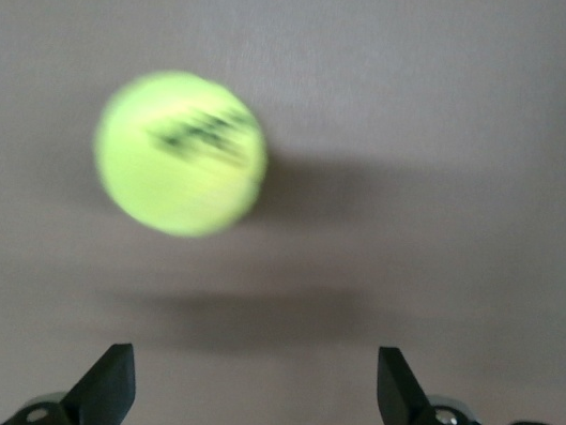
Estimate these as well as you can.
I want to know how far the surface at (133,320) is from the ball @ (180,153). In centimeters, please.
about 11.3 centimeters
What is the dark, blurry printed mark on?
the tennis ball
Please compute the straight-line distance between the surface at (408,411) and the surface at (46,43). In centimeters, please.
about 22.4 centimeters
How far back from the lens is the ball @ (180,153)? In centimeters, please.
about 16.8 centimeters
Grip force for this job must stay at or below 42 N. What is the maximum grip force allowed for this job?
42 N
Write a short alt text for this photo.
A blurry tennis ball on a plain grey surface, with two black gripper fingers at the bottom edge.
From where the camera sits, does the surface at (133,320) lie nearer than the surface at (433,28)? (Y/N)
N
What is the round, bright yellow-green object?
ball
